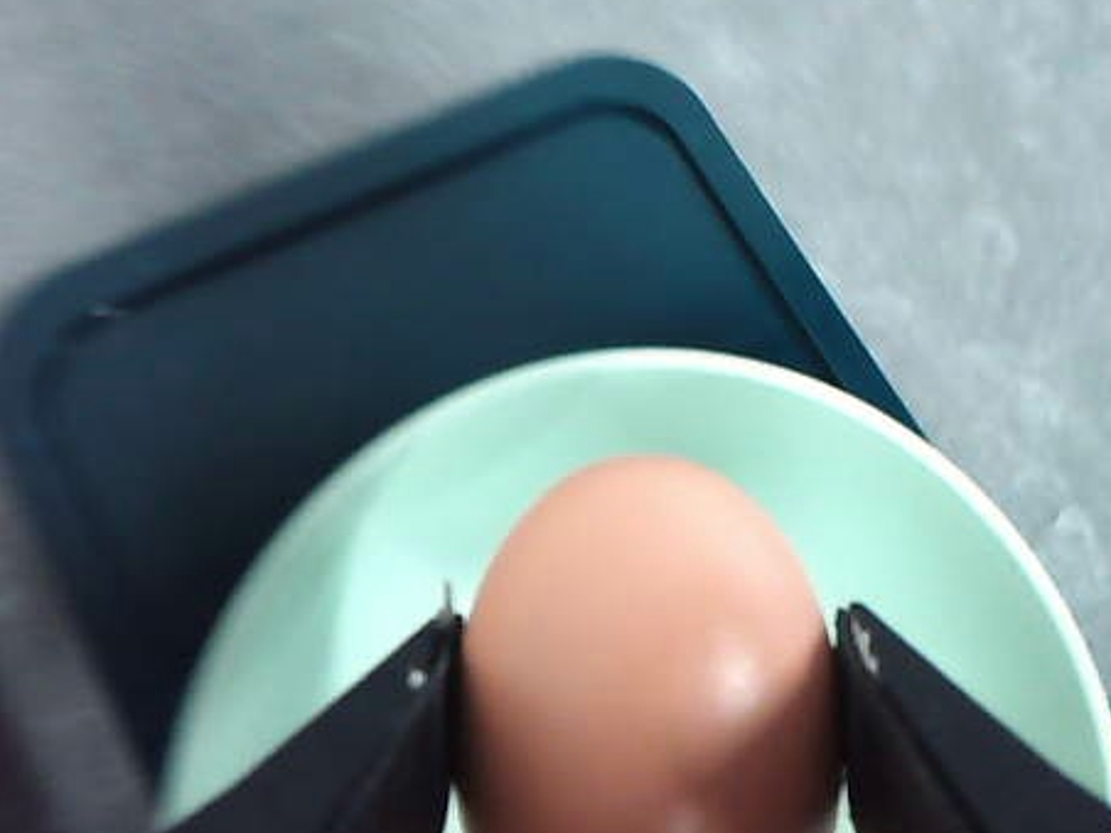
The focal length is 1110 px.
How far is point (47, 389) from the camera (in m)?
0.22
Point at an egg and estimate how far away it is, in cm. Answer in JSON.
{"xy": [645, 723], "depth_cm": 10.2}
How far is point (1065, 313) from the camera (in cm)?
26.8
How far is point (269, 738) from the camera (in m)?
0.17
